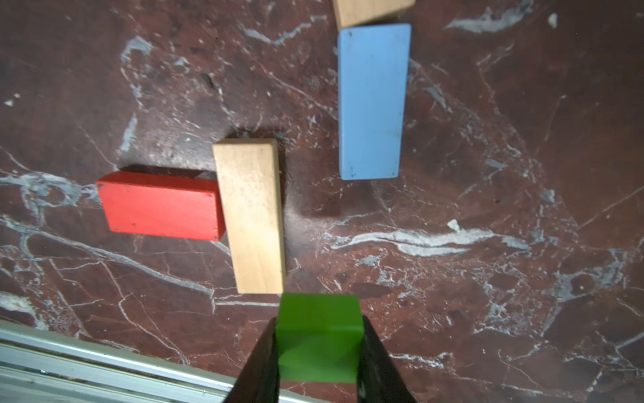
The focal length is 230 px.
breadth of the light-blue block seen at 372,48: 2.9 cm
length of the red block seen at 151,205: 6.3 cm
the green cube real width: 3.0 cm
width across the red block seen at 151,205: 3.2 cm
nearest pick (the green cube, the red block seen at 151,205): the green cube
